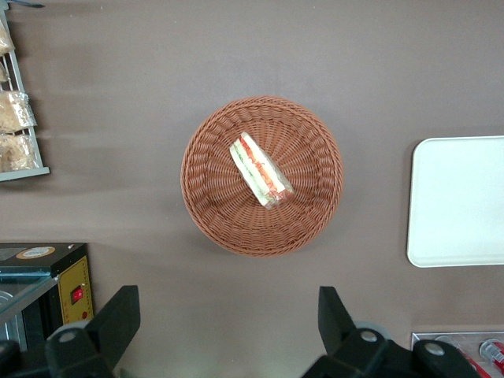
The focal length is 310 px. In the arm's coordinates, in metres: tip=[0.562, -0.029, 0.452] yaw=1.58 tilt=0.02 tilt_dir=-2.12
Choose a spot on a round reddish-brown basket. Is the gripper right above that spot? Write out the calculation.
Round reddish-brown basket: at (224, 209)
Spot straight below the gripper: (249, 185)
Error right in the image: about -0.049 m
Error up in the image: about -0.049 m
Image right, in the arm's axes = (cos(yaw), sin(yaw)) = (cos(1.58), sin(1.58)) = (-0.009, 1.000)
Image up, in the arm's axes = (-sin(yaw), cos(yaw)) = (-1.000, -0.009)
Move = error right * image right + error up * image up = -0.049 * (-0.009, 1.000) + (-0.049) * (-1.000, -0.009) = (0.049, -0.049) m
Goal = tip + move = (0.562, -0.029) + (0.049, -0.049) = (0.611, -0.078) m
Distance to move = sqrt(0.049^2 + (-0.049)^2) = 0.069 m
Lined up (within 0.02 m)? 0.069 >= 0.02, so no
